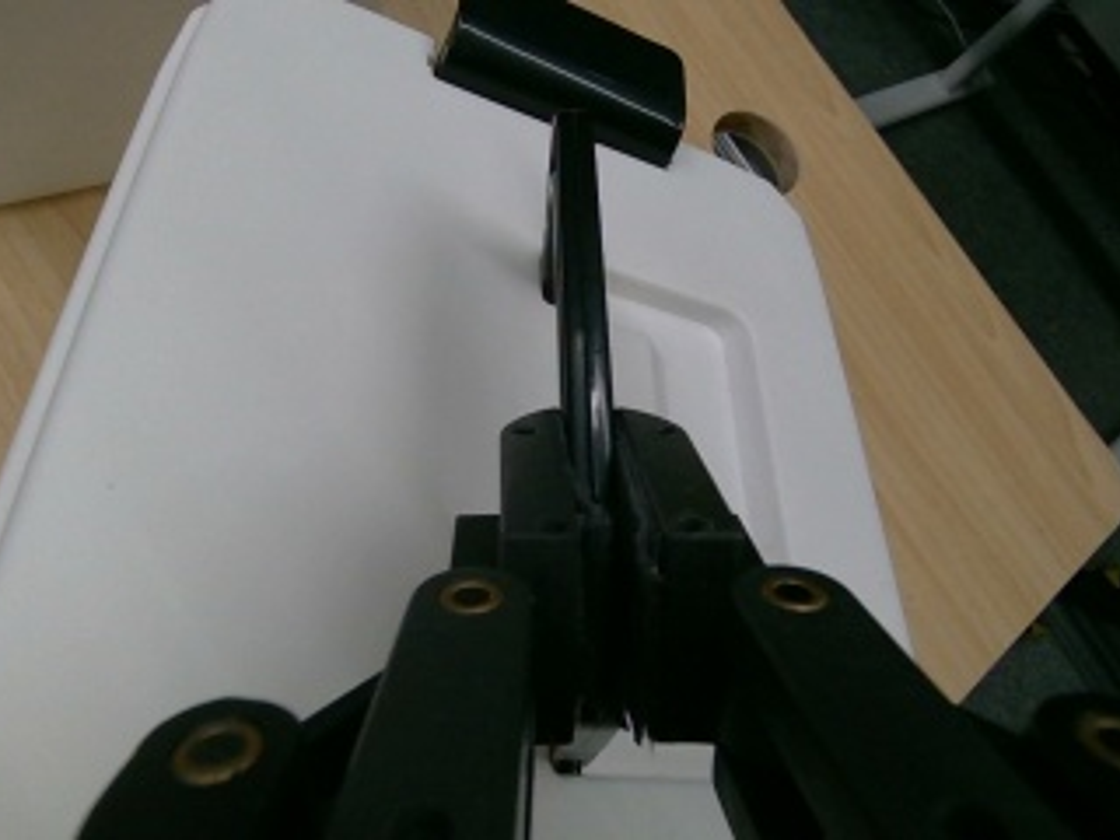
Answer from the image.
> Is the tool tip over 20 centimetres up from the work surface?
no
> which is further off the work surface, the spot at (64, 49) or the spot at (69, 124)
the spot at (64, 49)
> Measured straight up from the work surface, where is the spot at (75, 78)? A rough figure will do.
6 centimetres
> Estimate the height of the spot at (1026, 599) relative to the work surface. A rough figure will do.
0 centimetres
